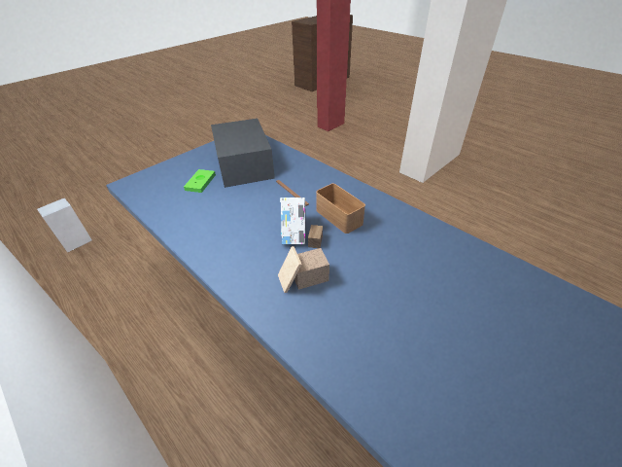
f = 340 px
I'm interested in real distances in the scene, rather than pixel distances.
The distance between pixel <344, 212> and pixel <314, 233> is 8.5 centimetres.
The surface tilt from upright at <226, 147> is 90 deg.
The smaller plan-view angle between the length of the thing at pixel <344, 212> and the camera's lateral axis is 52 deg.
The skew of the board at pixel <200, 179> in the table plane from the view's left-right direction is 77 deg.
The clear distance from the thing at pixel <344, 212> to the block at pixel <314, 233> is 4.6 centimetres.
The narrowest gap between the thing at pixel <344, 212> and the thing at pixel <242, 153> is 18.9 centimetres.
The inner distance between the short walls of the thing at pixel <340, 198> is 11.7 centimetres.
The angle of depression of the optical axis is 42 deg.
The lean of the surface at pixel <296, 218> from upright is 34 deg.
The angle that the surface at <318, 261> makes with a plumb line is 89 deg.
